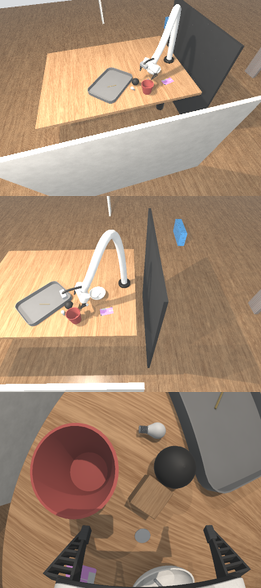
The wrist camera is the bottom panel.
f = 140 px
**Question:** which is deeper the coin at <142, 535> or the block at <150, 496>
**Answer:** The coin, by depth.

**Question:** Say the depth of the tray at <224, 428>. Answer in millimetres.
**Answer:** It's 207 millimetres away.

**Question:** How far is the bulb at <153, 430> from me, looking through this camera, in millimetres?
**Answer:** 181 millimetres or so.

